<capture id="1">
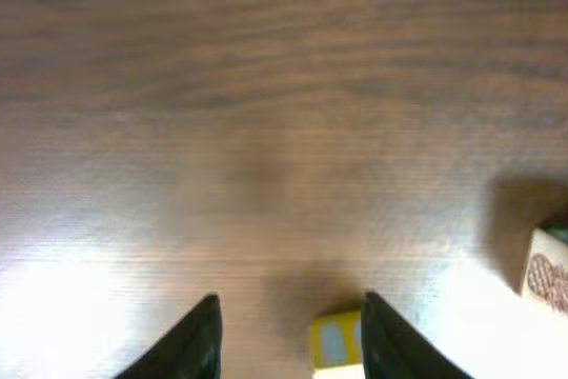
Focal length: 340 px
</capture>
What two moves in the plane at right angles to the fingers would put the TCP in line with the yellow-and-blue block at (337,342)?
right by 0.017 m; down by 0.033 m
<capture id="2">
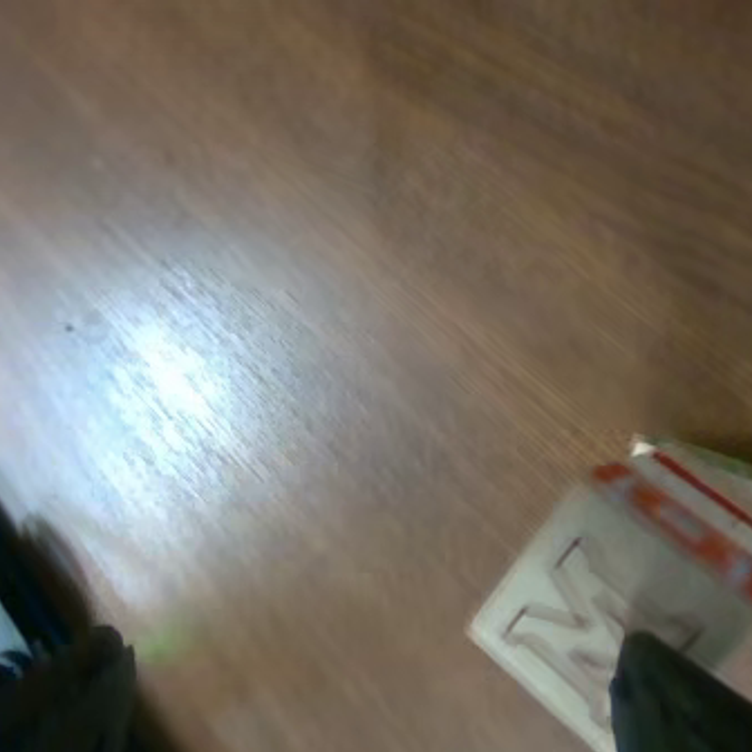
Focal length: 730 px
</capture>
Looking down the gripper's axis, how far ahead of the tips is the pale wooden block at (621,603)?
0.012 m
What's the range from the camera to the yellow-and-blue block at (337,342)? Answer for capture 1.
0.125 m
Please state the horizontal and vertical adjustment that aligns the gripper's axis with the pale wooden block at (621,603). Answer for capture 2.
right by 0.037 m; up by 0.001 m
